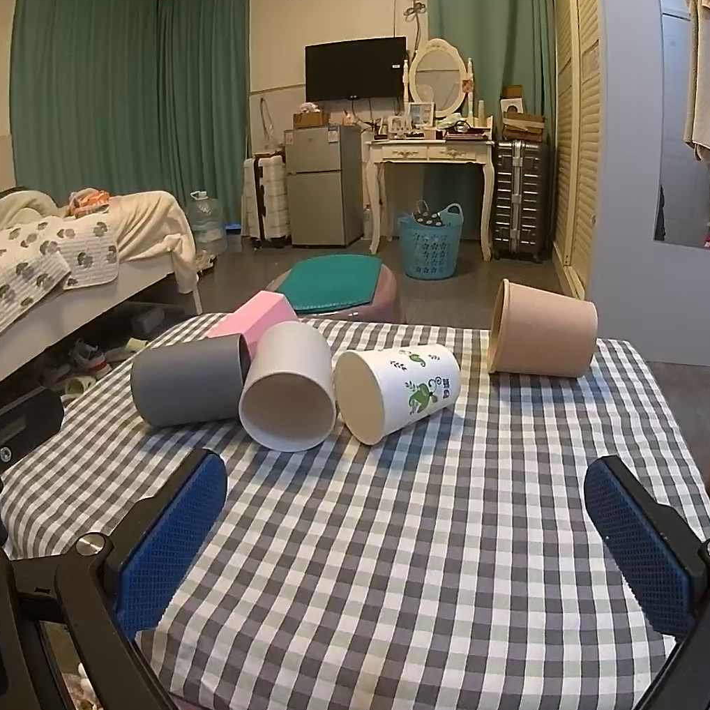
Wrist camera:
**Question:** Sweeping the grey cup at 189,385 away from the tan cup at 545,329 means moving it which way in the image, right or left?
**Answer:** left

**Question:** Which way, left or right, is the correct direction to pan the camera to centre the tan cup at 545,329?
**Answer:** right

